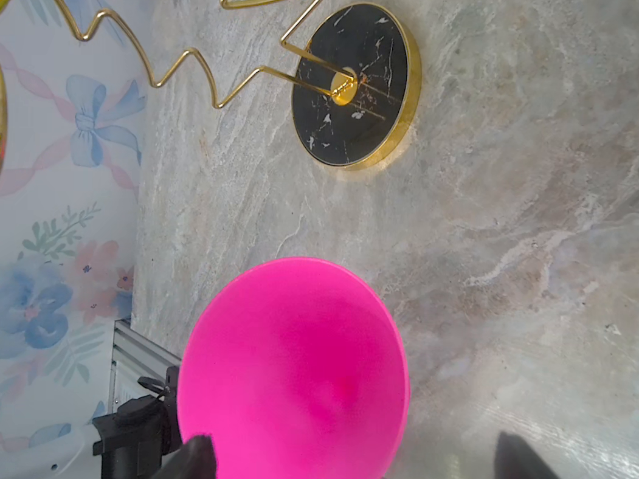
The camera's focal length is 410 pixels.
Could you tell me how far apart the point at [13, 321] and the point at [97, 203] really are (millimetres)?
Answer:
214 millimetres or so.
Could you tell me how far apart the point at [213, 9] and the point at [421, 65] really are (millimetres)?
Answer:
379 millimetres or so.
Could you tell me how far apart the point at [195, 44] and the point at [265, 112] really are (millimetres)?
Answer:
207 millimetres or so.
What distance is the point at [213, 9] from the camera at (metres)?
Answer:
About 0.605 metres from the camera.
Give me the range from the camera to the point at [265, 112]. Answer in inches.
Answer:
It's about 20.7 inches away.
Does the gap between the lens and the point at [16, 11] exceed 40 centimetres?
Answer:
Yes
